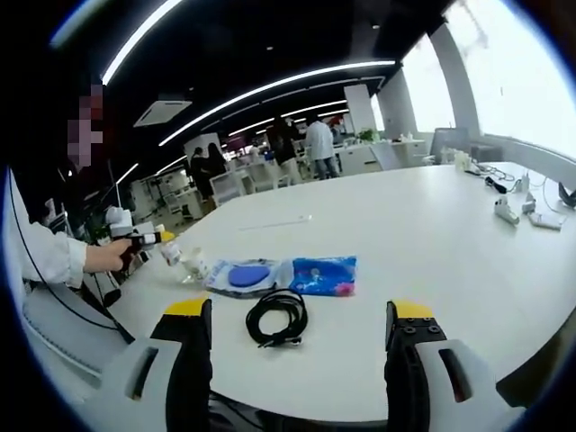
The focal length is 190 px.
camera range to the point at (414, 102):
299.6 cm
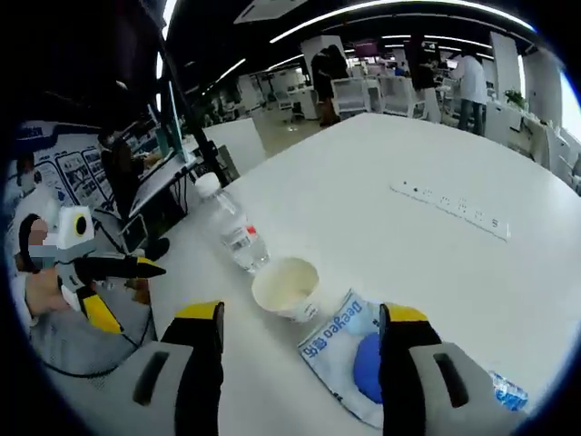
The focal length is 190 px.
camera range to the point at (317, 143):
67.1 cm
